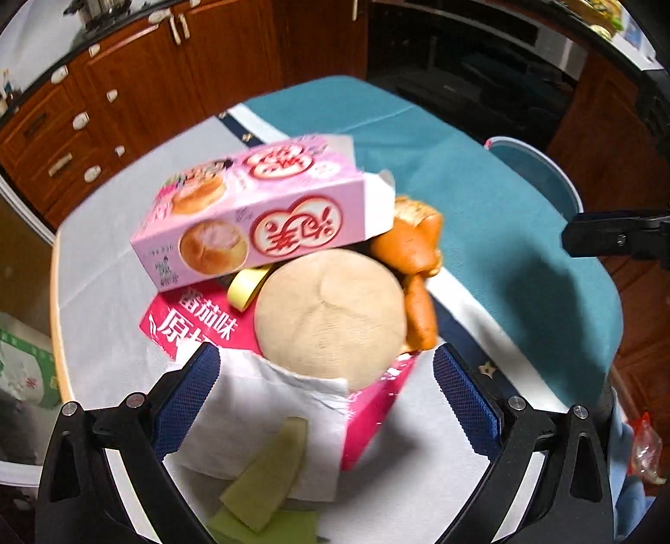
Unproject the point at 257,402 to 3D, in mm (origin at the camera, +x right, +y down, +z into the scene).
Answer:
(-48, 82, 149)

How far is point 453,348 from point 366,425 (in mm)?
84

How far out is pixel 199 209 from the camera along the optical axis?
0.14 m

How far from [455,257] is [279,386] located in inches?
6.74

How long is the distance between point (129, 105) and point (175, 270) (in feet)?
3.26

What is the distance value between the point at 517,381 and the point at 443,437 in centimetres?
7.6

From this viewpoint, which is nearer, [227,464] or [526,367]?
[227,464]

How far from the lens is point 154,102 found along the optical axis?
679 mm

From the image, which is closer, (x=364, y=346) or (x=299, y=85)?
(x=364, y=346)

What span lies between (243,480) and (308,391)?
77mm

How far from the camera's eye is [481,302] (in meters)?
0.19

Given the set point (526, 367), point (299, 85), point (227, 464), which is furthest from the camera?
point (299, 85)

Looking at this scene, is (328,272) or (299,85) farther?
(299,85)

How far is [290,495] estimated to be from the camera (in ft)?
0.41

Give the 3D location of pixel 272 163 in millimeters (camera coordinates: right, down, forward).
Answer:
(-44, -78, 176)

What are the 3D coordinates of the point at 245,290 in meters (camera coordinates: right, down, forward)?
(-0.057, 0.012, 0.164)

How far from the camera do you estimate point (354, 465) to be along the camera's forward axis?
5.45 inches

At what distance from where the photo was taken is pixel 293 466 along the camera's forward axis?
133 millimetres

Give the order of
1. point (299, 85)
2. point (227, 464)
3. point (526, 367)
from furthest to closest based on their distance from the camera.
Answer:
1. point (299, 85)
2. point (526, 367)
3. point (227, 464)

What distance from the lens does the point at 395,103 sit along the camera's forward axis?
0.34 m

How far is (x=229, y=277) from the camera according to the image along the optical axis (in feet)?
0.62

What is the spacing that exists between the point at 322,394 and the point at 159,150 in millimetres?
384

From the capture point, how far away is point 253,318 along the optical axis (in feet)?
0.60
